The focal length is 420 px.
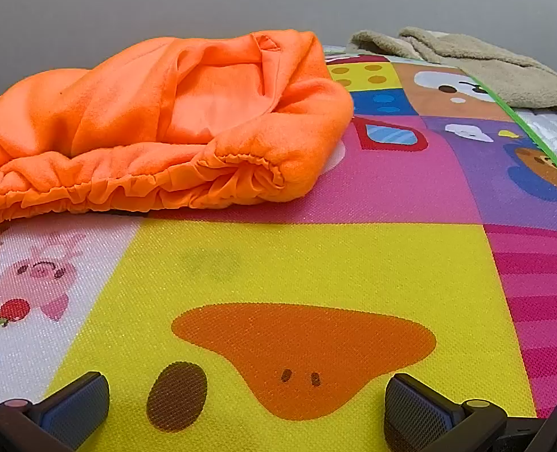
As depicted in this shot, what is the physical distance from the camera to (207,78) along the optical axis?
0.247 metres

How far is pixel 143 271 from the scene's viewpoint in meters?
0.190

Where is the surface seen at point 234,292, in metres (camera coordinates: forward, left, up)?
(0.180, 0.019, -0.028)

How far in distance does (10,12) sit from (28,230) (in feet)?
2.913

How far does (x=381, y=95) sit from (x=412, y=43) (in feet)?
0.915

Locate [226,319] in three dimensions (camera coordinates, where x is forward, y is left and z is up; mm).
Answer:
(167, 21, -37)

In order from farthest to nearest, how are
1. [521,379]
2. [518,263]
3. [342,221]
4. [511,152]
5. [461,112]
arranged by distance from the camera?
[461,112] → [511,152] → [342,221] → [518,263] → [521,379]

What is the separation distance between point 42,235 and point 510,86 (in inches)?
23.16

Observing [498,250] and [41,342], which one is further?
[498,250]

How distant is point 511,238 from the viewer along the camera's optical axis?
0.198 m

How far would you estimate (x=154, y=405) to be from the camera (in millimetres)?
132

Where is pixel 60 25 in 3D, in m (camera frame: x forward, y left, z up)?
(0.811, 0.484, 0.475)

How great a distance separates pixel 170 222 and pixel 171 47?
0.112m

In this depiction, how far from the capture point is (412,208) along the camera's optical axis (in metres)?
0.219

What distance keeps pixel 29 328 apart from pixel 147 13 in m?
0.868

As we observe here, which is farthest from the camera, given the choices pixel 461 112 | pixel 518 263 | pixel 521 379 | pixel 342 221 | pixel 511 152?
pixel 461 112

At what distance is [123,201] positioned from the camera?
214 millimetres

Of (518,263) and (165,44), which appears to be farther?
(165,44)

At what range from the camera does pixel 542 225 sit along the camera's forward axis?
0.205m

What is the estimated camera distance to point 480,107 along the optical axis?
383 mm

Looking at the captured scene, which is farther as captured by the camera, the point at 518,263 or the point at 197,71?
the point at 197,71

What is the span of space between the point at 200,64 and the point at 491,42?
3.078 ft

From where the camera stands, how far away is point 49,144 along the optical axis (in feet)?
0.701
